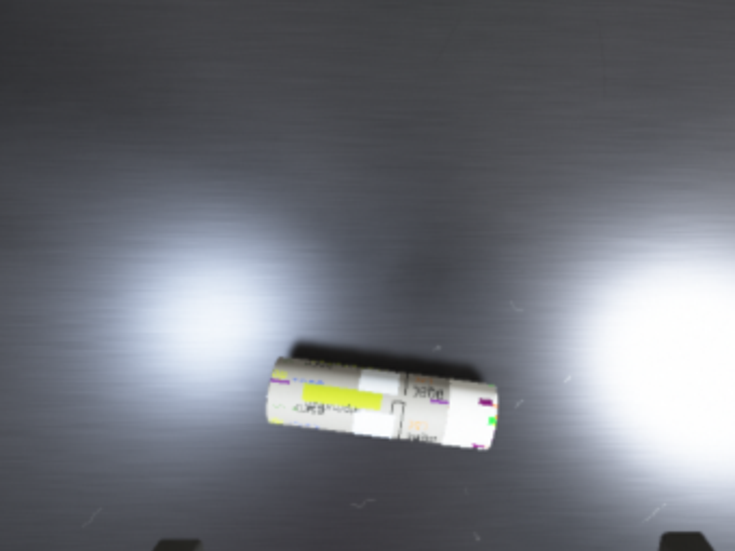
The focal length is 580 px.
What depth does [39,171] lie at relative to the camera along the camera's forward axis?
19.3cm

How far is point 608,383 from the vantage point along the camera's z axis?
0.188 metres

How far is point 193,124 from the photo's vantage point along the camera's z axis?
0.186m

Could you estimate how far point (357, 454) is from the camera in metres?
0.200

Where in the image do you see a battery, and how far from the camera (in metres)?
[381, 402], 0.175 metres

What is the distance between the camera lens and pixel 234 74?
0.599 feet

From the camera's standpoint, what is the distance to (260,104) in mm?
183

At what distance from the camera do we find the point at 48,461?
21.0 cm

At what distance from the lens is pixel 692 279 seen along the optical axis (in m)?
0.179
